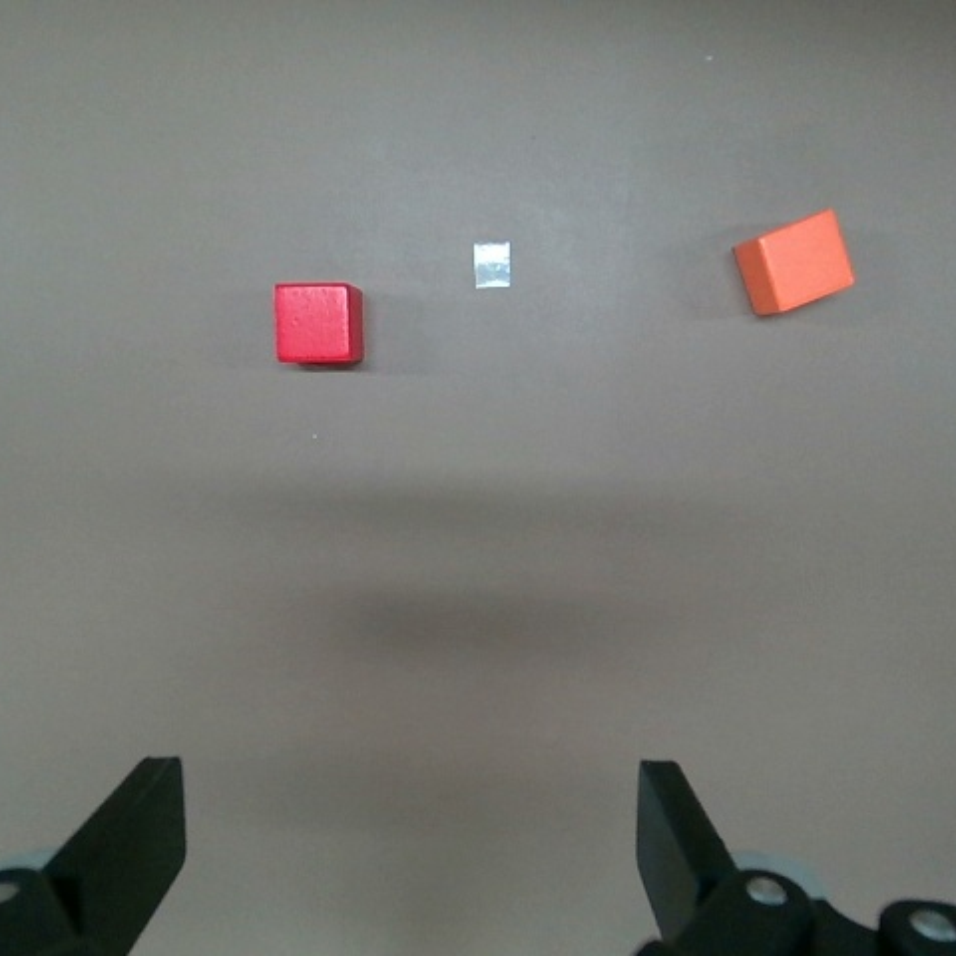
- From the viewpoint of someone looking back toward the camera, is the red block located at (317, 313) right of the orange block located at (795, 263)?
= yes
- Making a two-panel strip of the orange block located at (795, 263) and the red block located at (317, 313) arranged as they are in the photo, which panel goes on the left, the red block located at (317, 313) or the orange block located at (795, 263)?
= the red block
